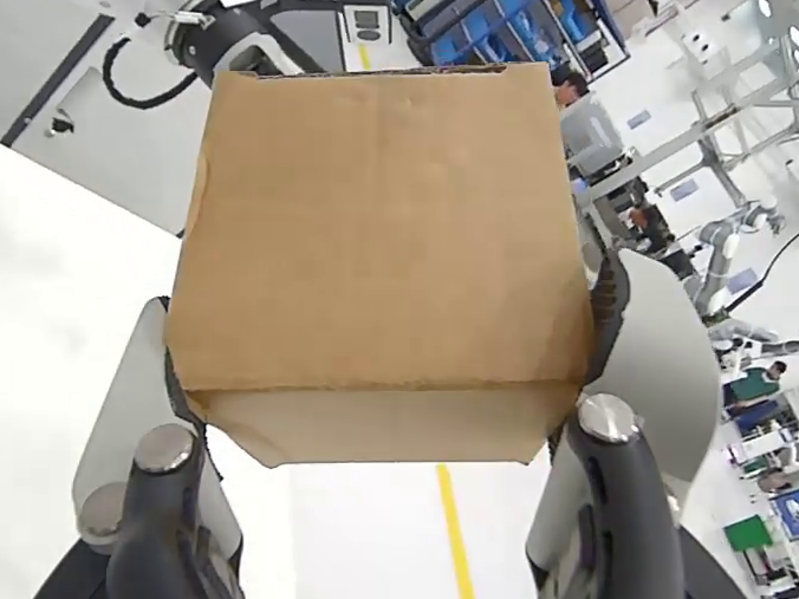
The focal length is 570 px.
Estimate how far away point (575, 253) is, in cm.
10.7
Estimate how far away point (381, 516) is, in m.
1.928
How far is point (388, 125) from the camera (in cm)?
12.0
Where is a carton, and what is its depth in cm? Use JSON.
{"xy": [382, 248], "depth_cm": 10.8}
